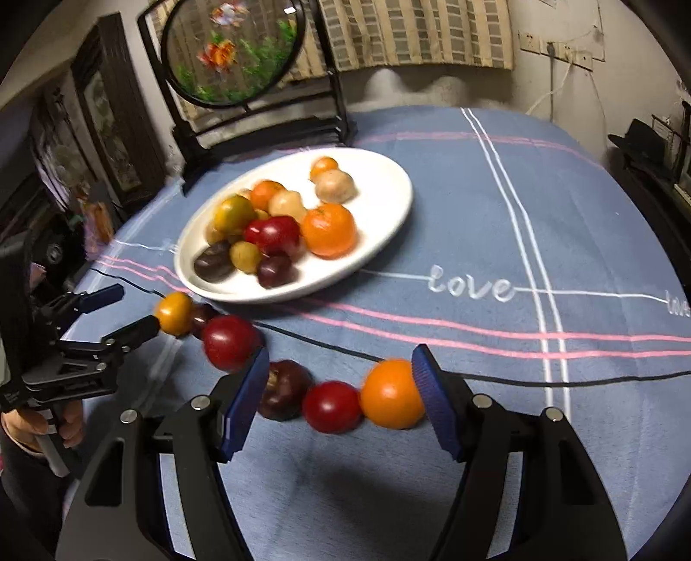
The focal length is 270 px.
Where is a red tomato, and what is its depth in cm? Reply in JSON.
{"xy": [279, 234], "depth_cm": 20.8}
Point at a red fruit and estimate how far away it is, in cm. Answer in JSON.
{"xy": [332, 410], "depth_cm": 12.7}
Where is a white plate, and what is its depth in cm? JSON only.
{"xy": [380, 207], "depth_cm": 25.3}
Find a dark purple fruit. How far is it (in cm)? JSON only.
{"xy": [274, 271], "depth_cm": 19.8}
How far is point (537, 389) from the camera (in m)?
0.117
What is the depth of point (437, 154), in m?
0.309
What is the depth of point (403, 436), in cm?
12.8
